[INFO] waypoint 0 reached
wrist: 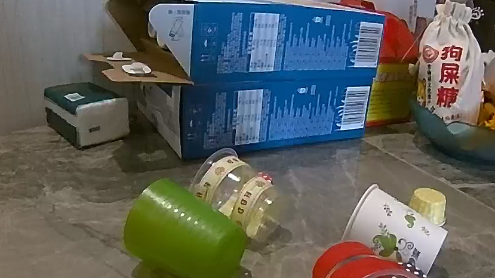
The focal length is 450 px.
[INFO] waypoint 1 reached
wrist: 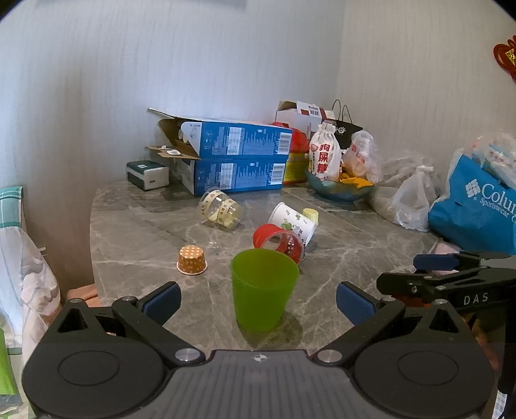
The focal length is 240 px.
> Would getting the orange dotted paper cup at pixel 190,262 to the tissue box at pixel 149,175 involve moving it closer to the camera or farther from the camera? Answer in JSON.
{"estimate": "farther"}
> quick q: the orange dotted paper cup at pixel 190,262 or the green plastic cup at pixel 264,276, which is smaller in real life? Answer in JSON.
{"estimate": "orange dotted paper cup"}
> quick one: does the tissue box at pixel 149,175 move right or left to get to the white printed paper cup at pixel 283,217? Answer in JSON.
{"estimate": "right"}
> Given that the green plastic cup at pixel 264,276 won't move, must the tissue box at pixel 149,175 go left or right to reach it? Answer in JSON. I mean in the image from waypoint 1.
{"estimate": "right"}
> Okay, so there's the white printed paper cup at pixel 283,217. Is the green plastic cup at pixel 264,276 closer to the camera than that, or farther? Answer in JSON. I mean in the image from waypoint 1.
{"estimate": "closer"}
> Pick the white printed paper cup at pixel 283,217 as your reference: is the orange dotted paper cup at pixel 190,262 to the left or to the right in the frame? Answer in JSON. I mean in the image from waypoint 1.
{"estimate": "left"}
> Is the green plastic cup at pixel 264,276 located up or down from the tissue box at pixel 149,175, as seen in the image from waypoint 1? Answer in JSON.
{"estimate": "down"}
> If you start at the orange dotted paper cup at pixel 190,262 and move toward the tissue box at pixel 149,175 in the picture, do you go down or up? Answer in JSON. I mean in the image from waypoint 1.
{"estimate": "up"}
